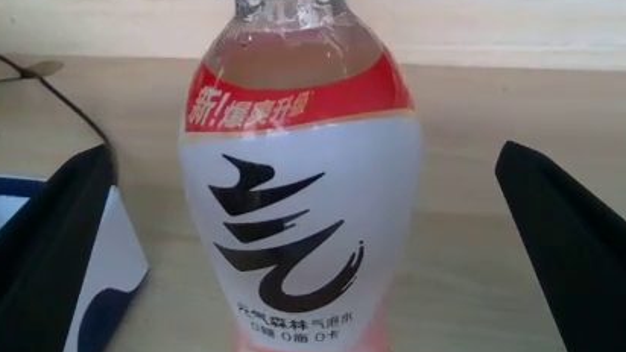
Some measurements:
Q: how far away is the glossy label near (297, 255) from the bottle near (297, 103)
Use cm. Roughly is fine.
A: Around 4 centimetres, point to point.
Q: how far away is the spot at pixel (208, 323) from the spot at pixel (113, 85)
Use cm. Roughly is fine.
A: Around 27 centimetres, point to point.
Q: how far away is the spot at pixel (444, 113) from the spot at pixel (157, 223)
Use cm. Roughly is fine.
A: Around 22 centimetres, point to point.
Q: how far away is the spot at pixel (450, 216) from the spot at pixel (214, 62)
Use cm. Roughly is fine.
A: Around 20 centimetres, point to point.
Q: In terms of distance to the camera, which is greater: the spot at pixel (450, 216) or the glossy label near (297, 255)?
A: Probably the spot at pixel (450, 216).
